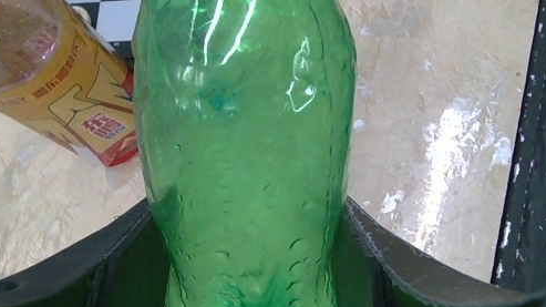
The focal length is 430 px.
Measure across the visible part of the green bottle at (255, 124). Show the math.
True size ≈ 4.9 cm
Endpoints: (137, 124), (350, 124)
Apparent size = 350 - 137 = 213 px
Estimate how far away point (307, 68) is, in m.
0.089
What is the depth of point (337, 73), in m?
0.094
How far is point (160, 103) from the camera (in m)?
0.089
